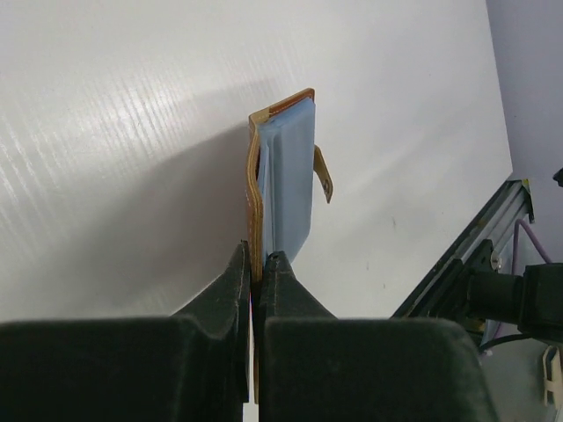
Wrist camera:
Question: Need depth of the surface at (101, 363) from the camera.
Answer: 1.2 inches.

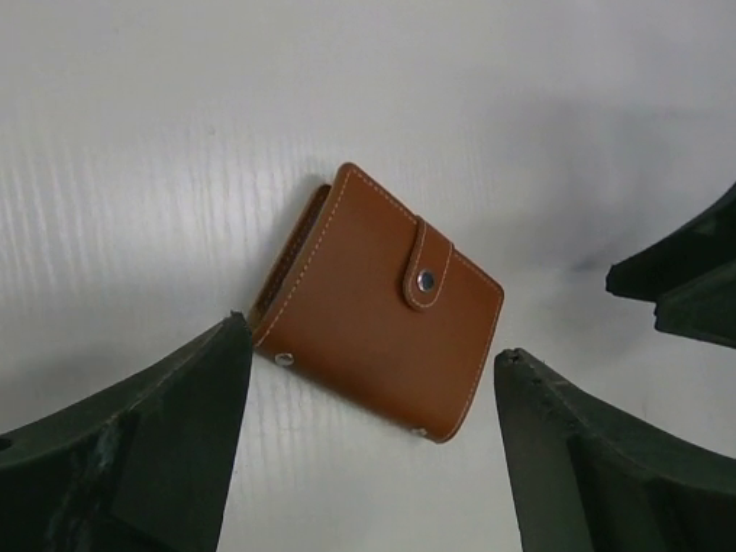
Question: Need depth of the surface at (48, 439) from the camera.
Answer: 3.2 inches.

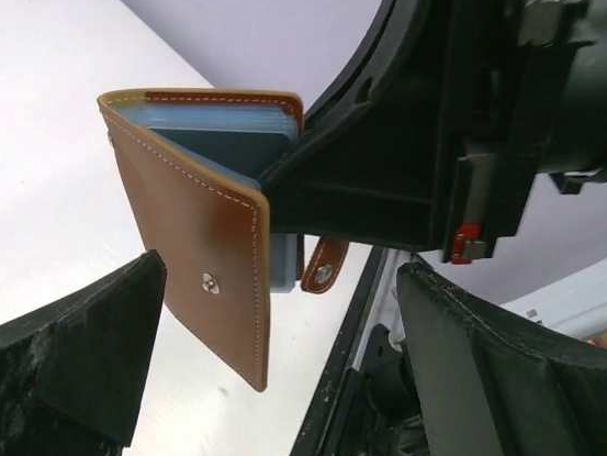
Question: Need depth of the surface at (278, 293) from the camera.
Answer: 20.1 inches.

